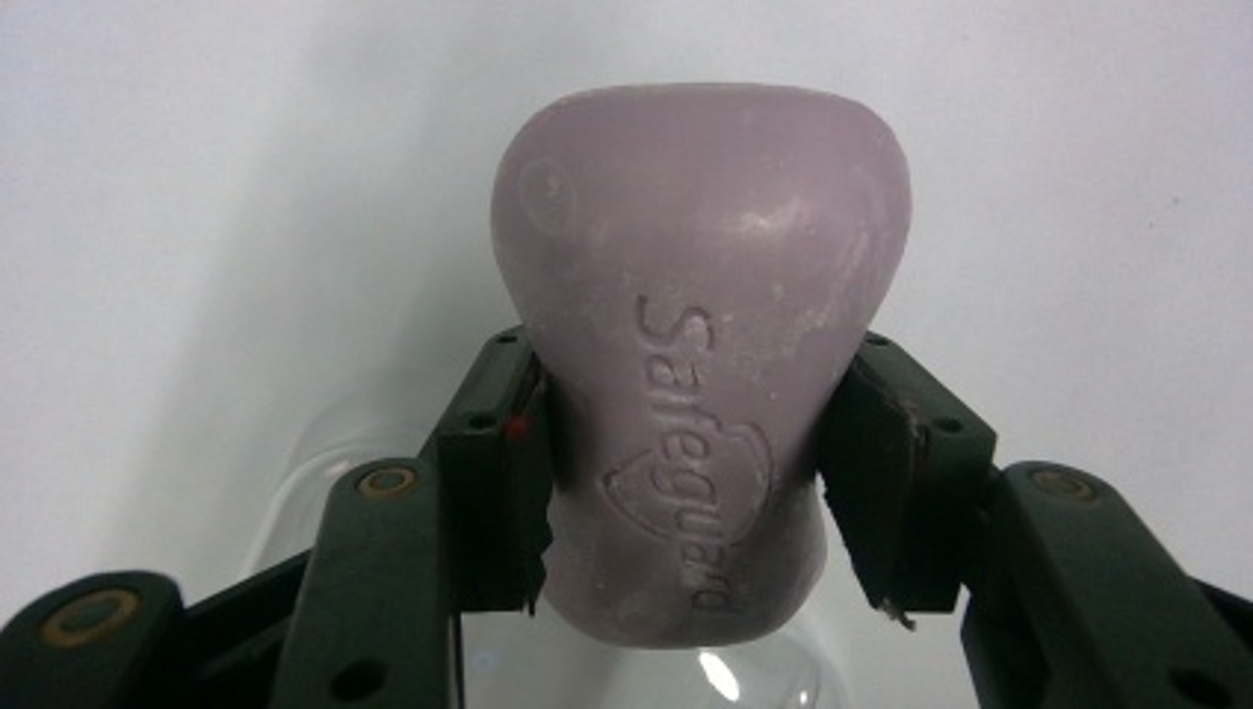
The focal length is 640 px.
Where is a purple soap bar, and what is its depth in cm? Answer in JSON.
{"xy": [701, 202], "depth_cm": 7.3}
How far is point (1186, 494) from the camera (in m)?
0.15
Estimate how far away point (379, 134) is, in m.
0.15
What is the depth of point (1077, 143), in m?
0.15
